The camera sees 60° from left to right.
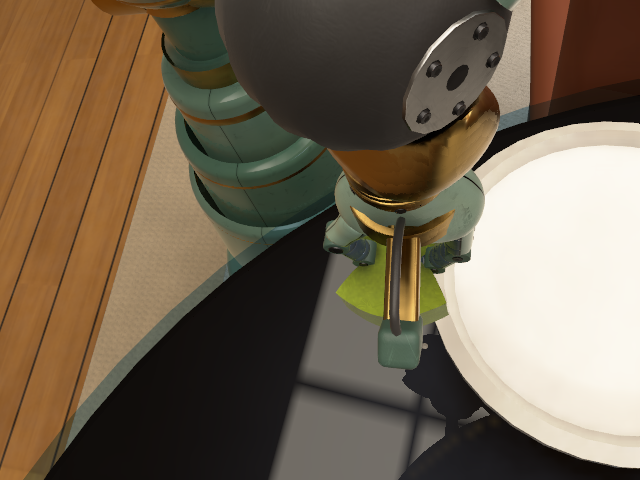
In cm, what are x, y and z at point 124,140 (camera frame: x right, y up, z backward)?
(-56.4, 28.7, -159.9)

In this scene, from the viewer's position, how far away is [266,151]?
681mm

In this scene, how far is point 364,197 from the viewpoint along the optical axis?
18.6 cm

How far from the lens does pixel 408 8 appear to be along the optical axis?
0.099m

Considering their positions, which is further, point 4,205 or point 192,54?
point 4,205

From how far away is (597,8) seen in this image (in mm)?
455

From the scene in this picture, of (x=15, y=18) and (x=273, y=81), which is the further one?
(x=15, y=18)

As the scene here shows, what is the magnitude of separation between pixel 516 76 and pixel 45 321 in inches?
52.13

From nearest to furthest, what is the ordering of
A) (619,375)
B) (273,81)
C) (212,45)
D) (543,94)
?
(273,81) < (619,375) < (212,45) < (543,94)

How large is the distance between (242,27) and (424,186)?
6.2 cm

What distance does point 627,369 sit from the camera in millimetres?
355

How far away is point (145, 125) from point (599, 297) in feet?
4.774

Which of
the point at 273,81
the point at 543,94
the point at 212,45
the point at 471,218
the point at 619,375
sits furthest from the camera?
the point at 543,94

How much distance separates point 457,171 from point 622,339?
28.6 cm

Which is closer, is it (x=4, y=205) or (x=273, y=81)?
(x=273, y=81)

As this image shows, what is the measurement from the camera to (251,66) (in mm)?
115

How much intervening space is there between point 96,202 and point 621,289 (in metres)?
1.429

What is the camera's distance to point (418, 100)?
0.112 m

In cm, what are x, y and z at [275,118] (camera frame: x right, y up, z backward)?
(-1.0, 2.8, -12.7)

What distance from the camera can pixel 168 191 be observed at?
57.77 inches

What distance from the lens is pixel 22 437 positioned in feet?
4.302

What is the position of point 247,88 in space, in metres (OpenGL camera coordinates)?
(-0.017, 0.035, -0.128)

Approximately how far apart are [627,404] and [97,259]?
53.47 inches
